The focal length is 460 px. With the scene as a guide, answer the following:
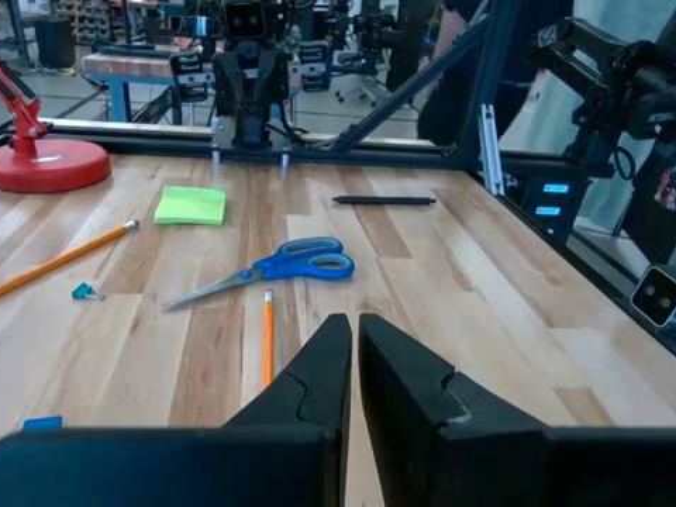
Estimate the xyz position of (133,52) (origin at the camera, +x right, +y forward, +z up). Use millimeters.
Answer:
(-751, 1635, 735)

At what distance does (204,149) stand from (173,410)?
1.686 ft

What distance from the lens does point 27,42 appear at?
5449mm

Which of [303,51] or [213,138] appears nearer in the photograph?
[303,51]

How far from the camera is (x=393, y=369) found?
0.077 meters

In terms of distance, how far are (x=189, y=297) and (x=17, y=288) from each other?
0.145 meters

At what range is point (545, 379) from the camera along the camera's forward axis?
1.175 feet

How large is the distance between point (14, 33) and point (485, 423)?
7.162m

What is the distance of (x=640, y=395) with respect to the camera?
0.354 m

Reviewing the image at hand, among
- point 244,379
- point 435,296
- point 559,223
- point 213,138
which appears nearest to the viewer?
point 244,379

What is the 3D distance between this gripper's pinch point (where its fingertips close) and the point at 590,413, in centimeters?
29.9

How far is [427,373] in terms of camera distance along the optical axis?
0.074 m

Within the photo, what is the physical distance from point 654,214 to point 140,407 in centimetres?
277.0

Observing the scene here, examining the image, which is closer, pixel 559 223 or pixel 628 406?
pixel 628 406

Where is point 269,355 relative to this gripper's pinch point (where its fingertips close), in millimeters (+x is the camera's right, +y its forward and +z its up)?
(-57, 226, -56)

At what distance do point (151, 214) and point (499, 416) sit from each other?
52.4 centimetres

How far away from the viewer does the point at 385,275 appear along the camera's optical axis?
46.0 cm

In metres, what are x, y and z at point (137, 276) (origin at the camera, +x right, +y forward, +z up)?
(-0.183, 0.408, -0.021)

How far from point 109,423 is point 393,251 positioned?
0.326 metres

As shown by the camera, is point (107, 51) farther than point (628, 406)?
Yes

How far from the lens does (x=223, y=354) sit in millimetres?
332

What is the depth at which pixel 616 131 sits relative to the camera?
2.565 ft

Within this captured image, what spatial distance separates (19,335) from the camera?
12.68 inches

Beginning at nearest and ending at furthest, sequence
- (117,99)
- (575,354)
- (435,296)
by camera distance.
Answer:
(575,354) → (435,296) → (117,99)

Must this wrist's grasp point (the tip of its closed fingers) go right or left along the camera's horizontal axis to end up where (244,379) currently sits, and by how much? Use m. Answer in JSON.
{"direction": "left", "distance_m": 0.071}

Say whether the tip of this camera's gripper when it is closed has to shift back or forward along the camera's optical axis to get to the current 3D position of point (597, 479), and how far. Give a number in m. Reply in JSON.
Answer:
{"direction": "back", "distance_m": 0.073}

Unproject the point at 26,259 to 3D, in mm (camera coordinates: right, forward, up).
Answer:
(-291, 410, -6)
